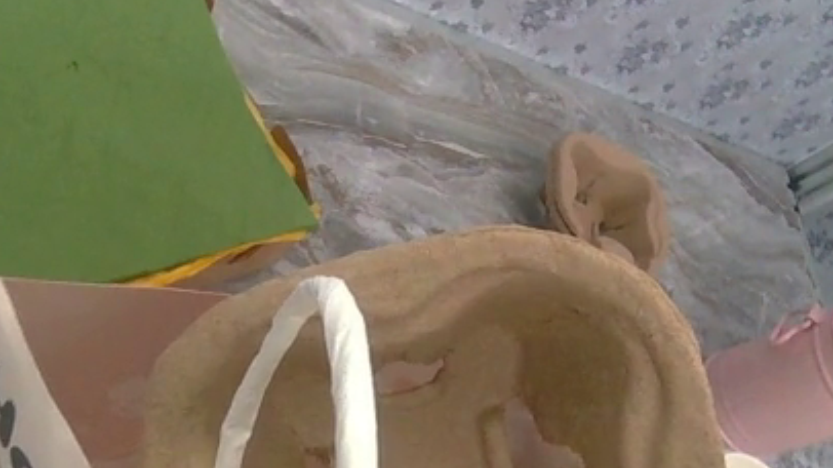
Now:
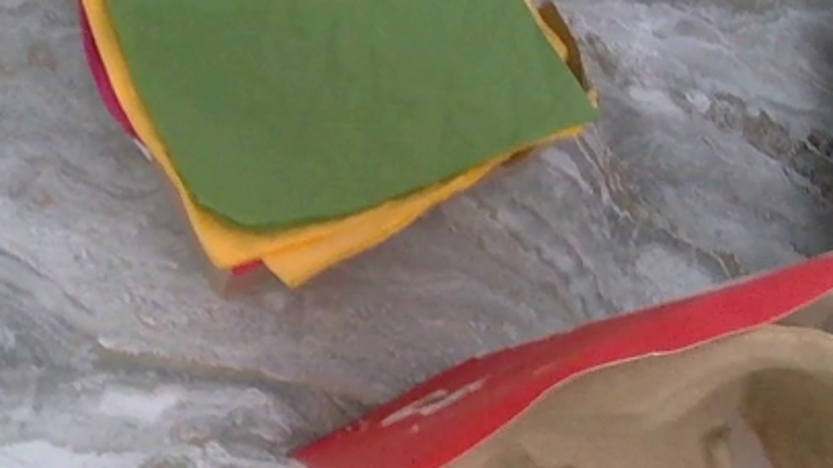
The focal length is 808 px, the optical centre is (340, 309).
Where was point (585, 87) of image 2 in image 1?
[309, 200]
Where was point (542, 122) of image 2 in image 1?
[267, 224]
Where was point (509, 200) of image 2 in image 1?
hidden
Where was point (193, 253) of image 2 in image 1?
out of view
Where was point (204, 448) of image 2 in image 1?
out of view
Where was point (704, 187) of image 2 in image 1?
hidden
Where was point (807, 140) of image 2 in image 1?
hidden
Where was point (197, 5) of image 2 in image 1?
out of view
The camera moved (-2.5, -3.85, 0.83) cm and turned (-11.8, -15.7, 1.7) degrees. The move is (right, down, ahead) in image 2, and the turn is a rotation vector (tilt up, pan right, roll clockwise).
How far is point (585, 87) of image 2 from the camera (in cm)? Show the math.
Same point in image 1: (309, 200)
Lens distortion: small
Without the rotation = (309, 200) rotated by (11.8, 15.7, -1.7) degrees = (533, 14)
Disparity in y = 14 − 87 = -73 px
Pixels from centre = 14 − 309 = -295 px
Depth = (focal length × move down − pixels from centre × move ahead) ÷ disparity = (808 × (-3.85) − (-295) × 0.83) ÷ (-73) = (-3110.8 − (-244.85)) ÷ (-73) = -2865.95 ÷ (-73) = 39.3 cm
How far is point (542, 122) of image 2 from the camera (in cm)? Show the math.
Same point in image 1: (267, 224)
Lens distortion: small
Without the rotation = (267, 224) rotated by (11.8, 15.7, -1.7) degrees = (488, 45)
Disparity in y = 45 − 122 = -77 px
Pixels from centre = 45 − 309 = -264 px
Depth = (focal length × move down − pixels from centre × move ahead) ÷ disparity = (808 × (-3.85) − (-264) × 0.83) ÷ (-77) = (-3110.8 − (-219.12)) ÷ (-77) = -2891.68 ÷ (-77) = 37.6 cm
